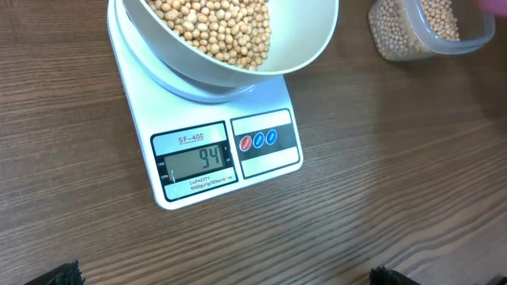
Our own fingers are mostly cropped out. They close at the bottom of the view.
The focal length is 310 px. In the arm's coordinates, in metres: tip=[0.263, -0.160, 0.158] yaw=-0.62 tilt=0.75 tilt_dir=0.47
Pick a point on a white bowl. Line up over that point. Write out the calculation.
White bowl: pixel (302, 18)
Going straight down, the gripper lands at: (147, 250)
Error right in the image ≈ 0.105 m
Error up in the image ≈ 0.194 m
Image right, in the arm's axes = (cos(yaw), sin(yaw)) = (cos(-0.62), sin(-0.62)) = (0.814, -0.581)
Image up, in the arm's axes = (-sin(yaw), cos(yaw)) = (0.581, 0.814)
Move = error right · image right + error up · image up = 0.105 · (0.814, -0.581) + 0.194 · (0.581, 0.814) = (0.198, 0.097) m
Target = tip + move = (0.263, -0.160) + (0.198, 0.097) = (0.461, -0.063) m
Distance to move = √(0.198² + 0.097²) = 0.220 m
Lined up to begin with (within 0.02 m)? 0.220 ≥ 0.02, so no
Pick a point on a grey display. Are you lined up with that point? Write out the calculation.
Grey display: pixel (200, 161)
Going straight down, the gripper lands at: (147, 250)
Error right in the image ≈ 0.036 m
Error up in the image ≈ 0.074 m
Image right, in the arm's axes = (cos(yaw), sin(yaw)) = (cos(-0.62), sin(-0.62)) = (0.814, -0.581)
Image up, in the arm's axes = (-sin(yaw), cos(yaw)) = (0.581, 0.814)
Move = error right · image right + error up · image up = 0.036 · (0.814, -0.581) + 0.074 · (0.581, 0.814) = (0.072, 0.039) m
Target = tip + move = (0.263, -0.160) + (0.072, 0.039) = (0.335, -0.121) m
Distance to move = √(0.072² + 0.039²) = 0.082 m
Lined up (within 0.02 m)? 0.082 ≥ 0.02, so no
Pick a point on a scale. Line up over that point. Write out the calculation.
Scale: pixel (219, 135)
Going straight down, the gripper lands at: (147, 250)
Error right in the image ≈ 0.052 m
Error up in the image ≈ 0.098 m
Image right, in the arm's axes = (cos(yaw), sin(yaw)) = (cos(-0.62), sin(-0.62)) = (0.814, -0.581)
Image up, in the arm's axes = (-sin(yaw), cos(yaw)) = (0.581, 0.814)
Move = error right · image right + error up · image up = 0.052 · (0.814, -0.581) + 0.098 · (0.581, 0.814) = (0.099, 0.050) m
Target = tip + move = (0.263, -0.160) + (0.099, 0.050) = (0.362, -0.110) m
Distance to move = √(0.099² + 0.050²) = 0.111 m
Lined up to begin with (within 0.02 m)? 0.111 ≥ 0.02, so no
